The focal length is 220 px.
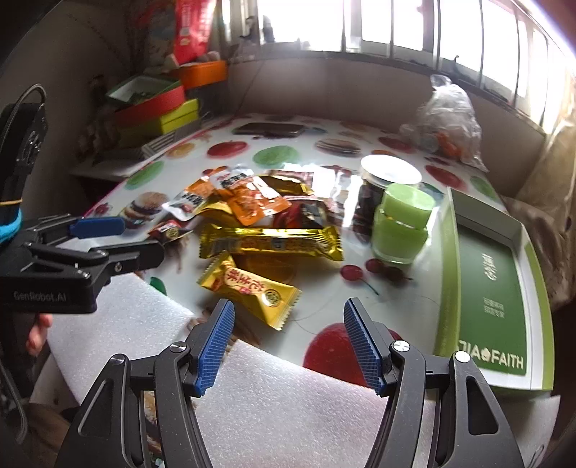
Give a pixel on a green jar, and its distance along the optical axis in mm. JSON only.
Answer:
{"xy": [401, 223], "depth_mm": 167}

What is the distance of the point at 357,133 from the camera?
47.9 cm

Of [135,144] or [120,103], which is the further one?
[135,144]

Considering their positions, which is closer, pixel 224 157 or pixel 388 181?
pixel 388 181

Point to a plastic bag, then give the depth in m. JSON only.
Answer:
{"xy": [450, 122], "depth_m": 0.340}

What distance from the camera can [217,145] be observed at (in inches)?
17.00

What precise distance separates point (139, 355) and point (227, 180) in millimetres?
218

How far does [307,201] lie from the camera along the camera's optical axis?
0.228 meters

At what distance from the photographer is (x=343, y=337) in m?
0.153

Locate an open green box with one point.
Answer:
(493, 284)

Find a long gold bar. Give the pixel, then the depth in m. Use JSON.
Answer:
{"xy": [270, 243], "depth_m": 0.197}

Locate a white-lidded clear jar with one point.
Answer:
(387, 180)

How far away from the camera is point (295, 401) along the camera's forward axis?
117 mm

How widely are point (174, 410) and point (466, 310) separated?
8.98 inches

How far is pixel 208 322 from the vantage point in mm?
91

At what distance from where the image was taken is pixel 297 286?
187 millimetres

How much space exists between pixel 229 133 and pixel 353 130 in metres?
0.315

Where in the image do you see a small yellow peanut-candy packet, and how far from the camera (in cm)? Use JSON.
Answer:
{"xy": [252, 288], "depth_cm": 16.5}

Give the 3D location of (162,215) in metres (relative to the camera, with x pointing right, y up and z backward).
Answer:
(-0.171, 0.041, -0.268)

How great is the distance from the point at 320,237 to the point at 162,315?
0.515 feet

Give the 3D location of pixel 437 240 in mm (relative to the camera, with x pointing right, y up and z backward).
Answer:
(177, 5, -217)

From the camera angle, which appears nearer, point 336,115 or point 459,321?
point 459,321

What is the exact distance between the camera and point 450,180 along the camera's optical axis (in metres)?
0.325
